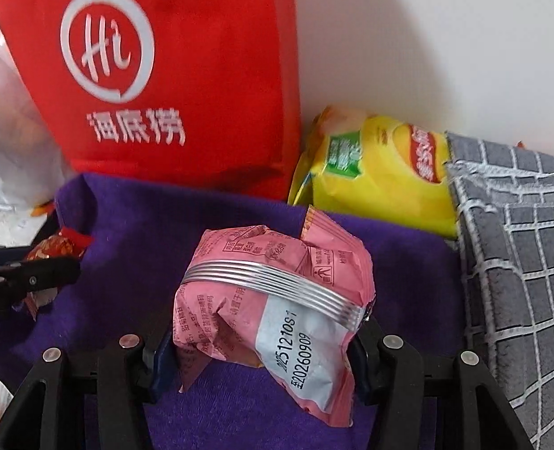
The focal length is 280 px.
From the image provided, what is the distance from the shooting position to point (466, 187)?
156 millimetres

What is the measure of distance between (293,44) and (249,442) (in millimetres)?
261

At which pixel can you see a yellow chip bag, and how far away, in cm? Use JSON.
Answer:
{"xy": [376, 177], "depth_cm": 19.6}

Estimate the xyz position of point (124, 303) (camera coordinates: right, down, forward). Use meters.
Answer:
(-0.115, 0.060, 0.180)

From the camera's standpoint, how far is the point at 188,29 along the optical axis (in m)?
0.108

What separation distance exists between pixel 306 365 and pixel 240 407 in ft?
0.331

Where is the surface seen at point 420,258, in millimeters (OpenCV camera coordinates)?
(97, 23, 167)

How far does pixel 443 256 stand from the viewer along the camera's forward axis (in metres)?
0.161

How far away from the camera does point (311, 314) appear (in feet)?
0.252

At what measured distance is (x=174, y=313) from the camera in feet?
0.268

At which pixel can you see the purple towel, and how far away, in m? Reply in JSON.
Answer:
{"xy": [166, 226], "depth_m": 0.216}

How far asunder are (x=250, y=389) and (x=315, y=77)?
0.265m

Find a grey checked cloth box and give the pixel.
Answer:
(533, 249)

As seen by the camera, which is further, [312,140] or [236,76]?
[312,140]

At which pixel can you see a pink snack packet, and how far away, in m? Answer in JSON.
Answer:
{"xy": [274, 307], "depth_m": 0.076}

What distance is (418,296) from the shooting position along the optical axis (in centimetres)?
15.8

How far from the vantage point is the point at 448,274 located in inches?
6.10

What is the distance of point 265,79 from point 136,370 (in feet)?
0.454

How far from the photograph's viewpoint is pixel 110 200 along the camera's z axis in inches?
8.79

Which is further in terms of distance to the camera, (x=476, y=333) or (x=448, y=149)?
(x=448, y=149)

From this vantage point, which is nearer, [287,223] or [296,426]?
[296,426]
